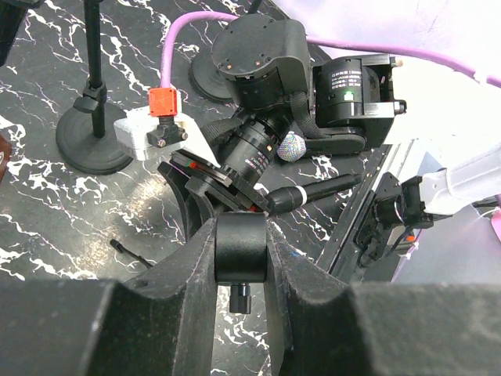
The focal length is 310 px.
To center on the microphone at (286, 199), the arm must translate right.
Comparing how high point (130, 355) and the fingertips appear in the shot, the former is lower.
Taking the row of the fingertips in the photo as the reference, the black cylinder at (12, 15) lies above it.
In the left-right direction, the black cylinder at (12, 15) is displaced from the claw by 0.157 meters to the left.
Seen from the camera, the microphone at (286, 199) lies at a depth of 0.518 meters.
